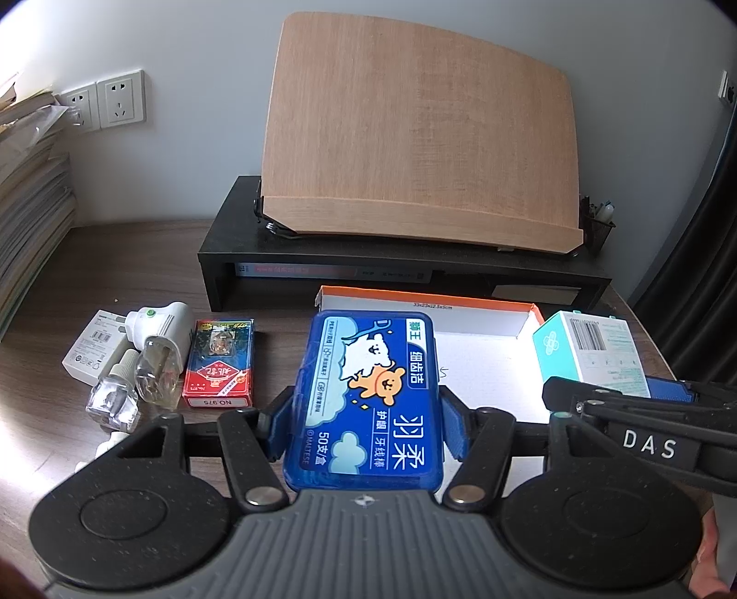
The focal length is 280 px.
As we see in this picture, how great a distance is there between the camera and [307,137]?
268 mm

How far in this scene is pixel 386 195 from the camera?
0.968 ft

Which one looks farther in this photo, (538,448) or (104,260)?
(104,260)

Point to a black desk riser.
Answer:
[406,272]

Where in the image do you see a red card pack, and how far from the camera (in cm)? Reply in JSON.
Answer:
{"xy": [219, 368], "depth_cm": 22.6}

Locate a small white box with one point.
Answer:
(94, 349)

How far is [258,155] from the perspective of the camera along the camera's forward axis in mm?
359

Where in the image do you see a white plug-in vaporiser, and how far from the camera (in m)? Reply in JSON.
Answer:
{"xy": [159, 332], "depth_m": 0.203}

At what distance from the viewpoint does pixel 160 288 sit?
298 millimetres

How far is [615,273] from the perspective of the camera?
54.2 cm

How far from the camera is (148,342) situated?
0.645 ft

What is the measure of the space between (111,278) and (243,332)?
0.769 feet

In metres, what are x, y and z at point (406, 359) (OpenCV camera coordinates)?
(0.017, 0.021, 0.121)

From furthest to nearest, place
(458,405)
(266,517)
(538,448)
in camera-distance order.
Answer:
(458,405), (538,448), (266,517)

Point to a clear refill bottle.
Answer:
(115, 396)

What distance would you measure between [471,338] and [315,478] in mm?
250

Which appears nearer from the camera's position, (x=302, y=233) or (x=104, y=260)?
(x=302, y=233)

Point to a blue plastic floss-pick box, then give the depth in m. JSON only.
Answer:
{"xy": [368, 396], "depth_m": 0.109}

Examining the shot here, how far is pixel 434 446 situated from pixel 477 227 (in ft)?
0.812

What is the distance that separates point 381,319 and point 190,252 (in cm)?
32.7

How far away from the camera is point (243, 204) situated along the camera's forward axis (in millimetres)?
308

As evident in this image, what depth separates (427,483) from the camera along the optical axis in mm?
87

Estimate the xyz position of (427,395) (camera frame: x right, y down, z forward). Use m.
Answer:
(0.024, 0.033, 0.110)
